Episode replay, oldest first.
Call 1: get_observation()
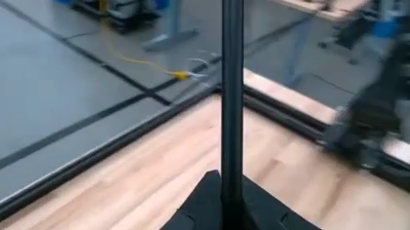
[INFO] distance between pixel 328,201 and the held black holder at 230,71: 0.61 m
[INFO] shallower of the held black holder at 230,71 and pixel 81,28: The held black holder at 230,71
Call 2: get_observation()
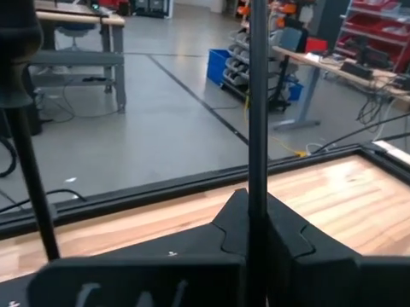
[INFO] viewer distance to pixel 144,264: 0.04 m
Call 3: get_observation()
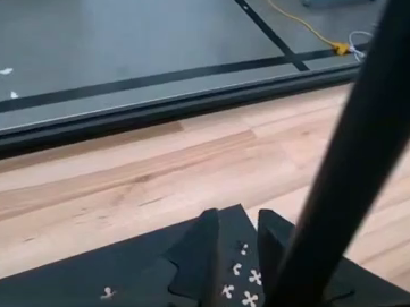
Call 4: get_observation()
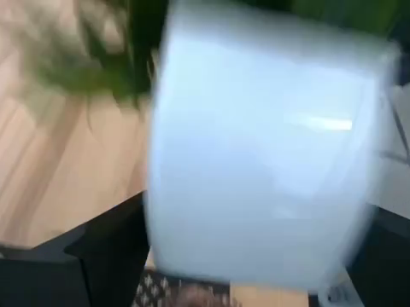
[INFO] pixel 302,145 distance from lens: 0.09 m
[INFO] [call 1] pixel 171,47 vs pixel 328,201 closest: Pixel 328,201
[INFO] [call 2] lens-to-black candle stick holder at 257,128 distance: 0.09 m
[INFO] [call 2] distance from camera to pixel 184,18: 6.56 m
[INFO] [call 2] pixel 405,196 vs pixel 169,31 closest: Pixel 405,196
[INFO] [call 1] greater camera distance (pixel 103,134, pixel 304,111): Pixel 103,134
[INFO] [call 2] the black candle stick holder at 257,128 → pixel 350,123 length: 3.87 m
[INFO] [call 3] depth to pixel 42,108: 1.57 m
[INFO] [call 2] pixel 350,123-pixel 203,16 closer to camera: Pixel 350,123
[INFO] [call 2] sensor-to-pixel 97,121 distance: 2.60 m
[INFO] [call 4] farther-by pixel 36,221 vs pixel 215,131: 0.30 m
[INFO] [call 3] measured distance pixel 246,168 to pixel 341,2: 2.87 m
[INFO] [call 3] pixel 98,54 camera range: 1.89 m
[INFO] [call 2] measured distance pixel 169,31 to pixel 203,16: 1.07 m
